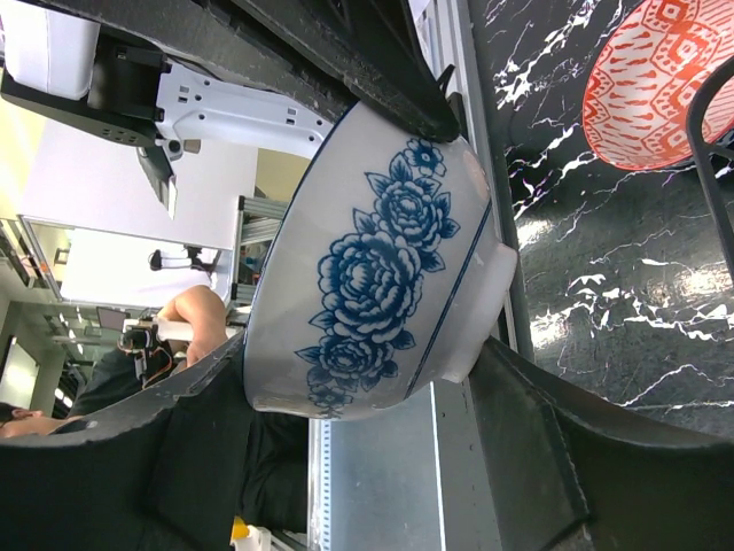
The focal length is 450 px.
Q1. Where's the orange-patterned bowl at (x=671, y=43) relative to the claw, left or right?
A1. Right.

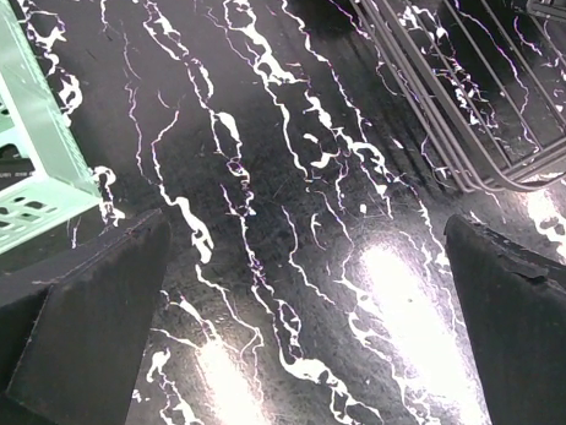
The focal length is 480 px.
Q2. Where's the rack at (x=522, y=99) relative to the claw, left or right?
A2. Right.

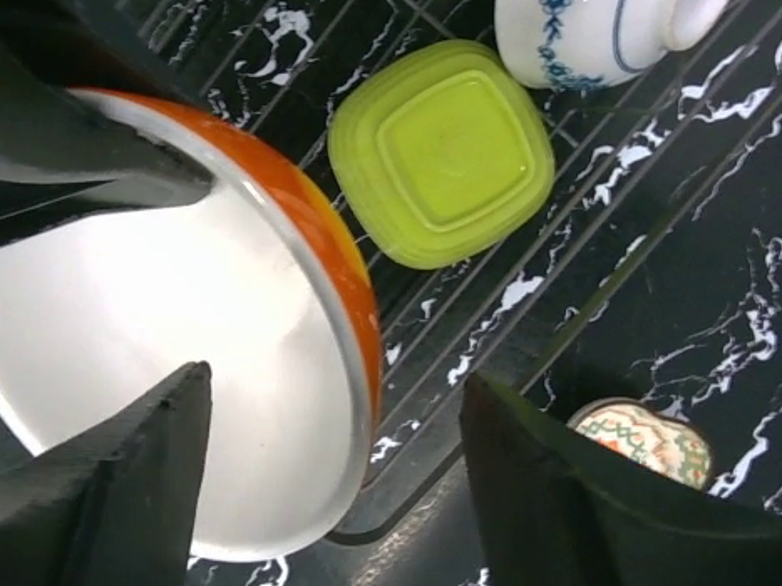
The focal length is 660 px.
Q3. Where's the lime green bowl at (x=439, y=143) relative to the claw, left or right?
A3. Right.

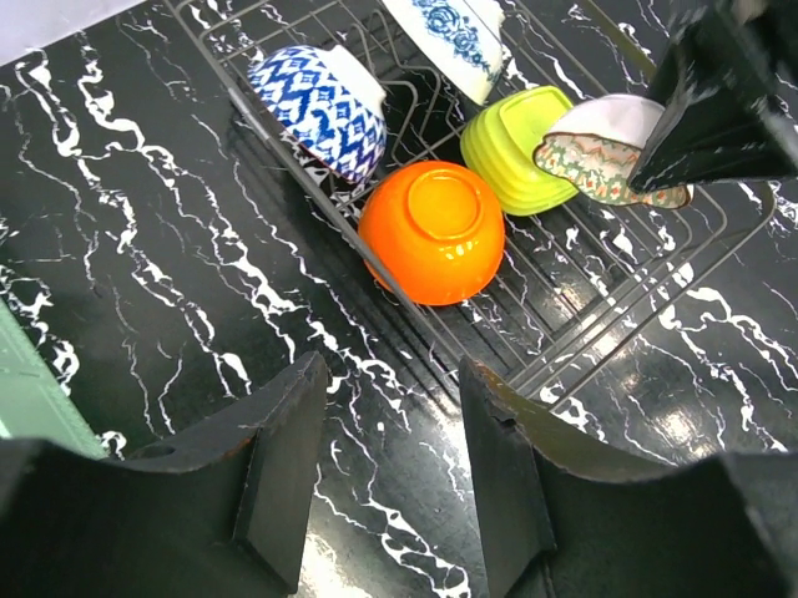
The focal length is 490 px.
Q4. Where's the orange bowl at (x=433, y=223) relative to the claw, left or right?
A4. Right.

